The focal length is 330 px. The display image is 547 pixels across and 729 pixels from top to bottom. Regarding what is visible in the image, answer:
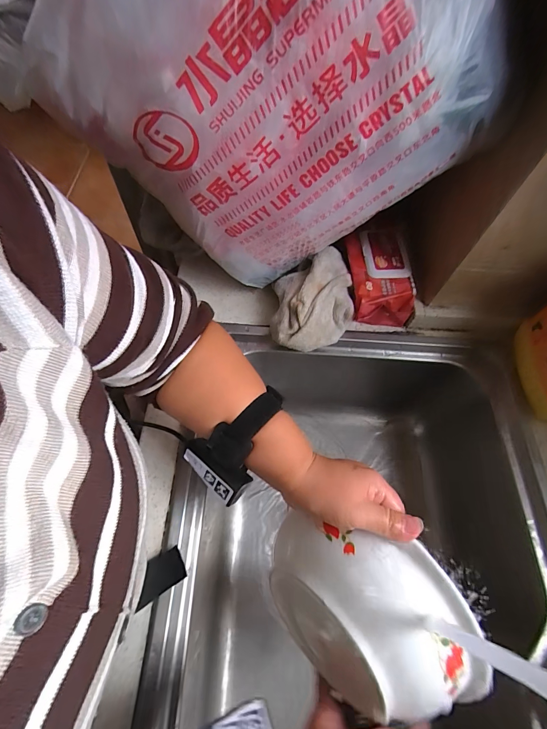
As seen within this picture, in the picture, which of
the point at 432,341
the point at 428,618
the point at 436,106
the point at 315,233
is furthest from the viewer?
the point at 432,341

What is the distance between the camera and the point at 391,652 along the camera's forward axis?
9.47 inches

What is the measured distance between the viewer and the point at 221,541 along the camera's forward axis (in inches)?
22.45

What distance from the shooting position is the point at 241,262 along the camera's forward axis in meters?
0.416

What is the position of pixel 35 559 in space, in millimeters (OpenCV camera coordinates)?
(-105, 86, 146)

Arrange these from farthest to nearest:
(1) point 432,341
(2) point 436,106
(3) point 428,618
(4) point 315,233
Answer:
(1) point 432,341, (4) point 315,233, (2) point 436,106, (3) point 428,618

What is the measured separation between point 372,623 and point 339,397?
1.294 ft

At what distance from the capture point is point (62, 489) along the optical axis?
6.73 inches

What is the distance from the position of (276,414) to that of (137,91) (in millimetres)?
276

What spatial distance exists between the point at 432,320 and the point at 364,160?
0.272m

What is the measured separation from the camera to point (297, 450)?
0.275m

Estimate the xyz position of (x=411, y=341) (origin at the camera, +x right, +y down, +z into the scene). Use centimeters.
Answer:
(20.5, -3.4, 49.3)

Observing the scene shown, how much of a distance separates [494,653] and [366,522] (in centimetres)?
9.7

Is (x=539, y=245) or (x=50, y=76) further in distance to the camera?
(x=539, y=245)

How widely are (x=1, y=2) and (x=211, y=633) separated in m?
0.798

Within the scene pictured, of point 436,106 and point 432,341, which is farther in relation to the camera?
point 432,341

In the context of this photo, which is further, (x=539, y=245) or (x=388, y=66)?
(x=539, y=245)

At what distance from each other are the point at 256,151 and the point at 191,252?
0.263 m

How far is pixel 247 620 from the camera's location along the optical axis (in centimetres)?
55.5

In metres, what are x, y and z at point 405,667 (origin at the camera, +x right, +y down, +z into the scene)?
(0.096, 0.219, 0.240)

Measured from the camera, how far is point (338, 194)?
329 mm

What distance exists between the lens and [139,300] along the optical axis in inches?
8.84

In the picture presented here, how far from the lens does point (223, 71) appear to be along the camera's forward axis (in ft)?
0.789
